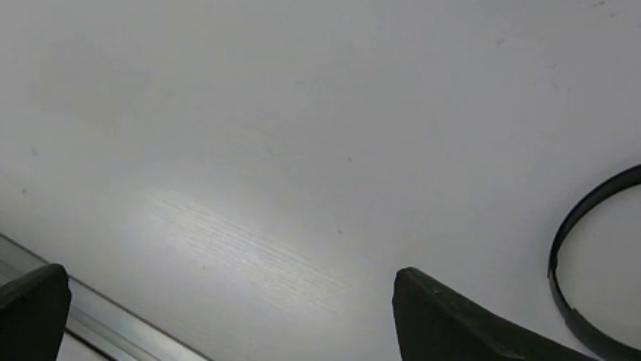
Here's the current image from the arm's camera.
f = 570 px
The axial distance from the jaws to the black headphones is 0.100 m.
